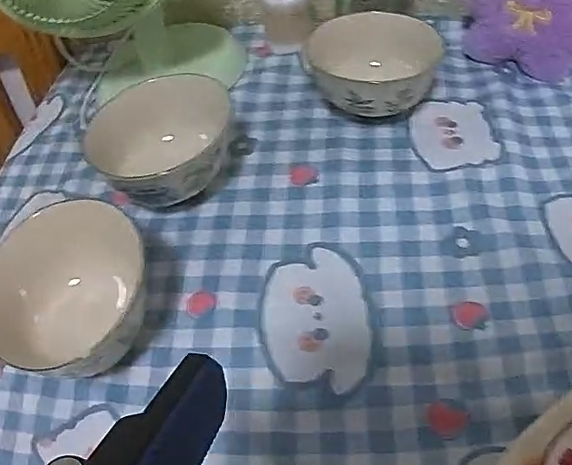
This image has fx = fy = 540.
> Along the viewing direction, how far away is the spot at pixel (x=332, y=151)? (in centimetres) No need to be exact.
46
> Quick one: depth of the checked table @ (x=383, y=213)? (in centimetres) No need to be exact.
41
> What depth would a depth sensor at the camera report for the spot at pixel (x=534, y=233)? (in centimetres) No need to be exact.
38
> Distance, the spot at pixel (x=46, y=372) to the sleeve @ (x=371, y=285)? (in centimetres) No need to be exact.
not in this picture
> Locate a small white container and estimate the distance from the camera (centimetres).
(x=286, y=11), 53 cm
